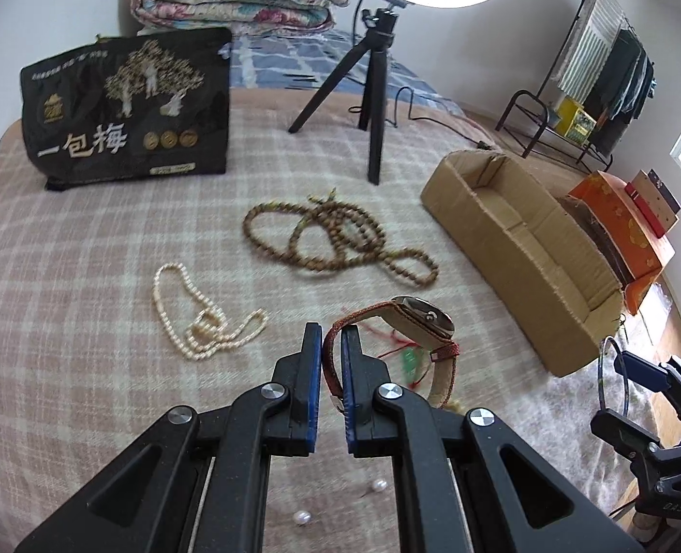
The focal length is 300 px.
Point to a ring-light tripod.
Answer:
(367, 93)

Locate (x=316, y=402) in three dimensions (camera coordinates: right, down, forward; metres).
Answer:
(-0.006, 0.035, 0.077)

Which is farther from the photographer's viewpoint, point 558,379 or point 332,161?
point 332,161

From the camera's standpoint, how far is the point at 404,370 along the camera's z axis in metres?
0.206

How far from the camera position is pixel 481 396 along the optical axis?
0.679 ft

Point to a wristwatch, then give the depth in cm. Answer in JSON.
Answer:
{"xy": [418, 322], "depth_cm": 12.1}

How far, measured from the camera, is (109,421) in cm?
12.8

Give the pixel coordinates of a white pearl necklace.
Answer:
(204,316)

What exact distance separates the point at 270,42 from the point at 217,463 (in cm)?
101.1

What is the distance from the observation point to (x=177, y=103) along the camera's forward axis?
20.2cm

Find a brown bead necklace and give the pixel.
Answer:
(338,238)

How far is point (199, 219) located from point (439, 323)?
21.1 centimetres

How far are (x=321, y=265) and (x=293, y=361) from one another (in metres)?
0.144

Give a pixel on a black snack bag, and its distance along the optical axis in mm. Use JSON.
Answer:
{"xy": [130, 107], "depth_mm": 187}

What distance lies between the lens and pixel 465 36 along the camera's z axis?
4.087 feet

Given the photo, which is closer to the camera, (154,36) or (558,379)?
(154,36)

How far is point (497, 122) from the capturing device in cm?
177.3

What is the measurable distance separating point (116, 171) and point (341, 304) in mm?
255

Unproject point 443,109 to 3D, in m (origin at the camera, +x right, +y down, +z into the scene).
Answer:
(0.260, -0.407, 0.622)

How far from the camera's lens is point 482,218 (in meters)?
0.246

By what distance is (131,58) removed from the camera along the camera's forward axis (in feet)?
0.499
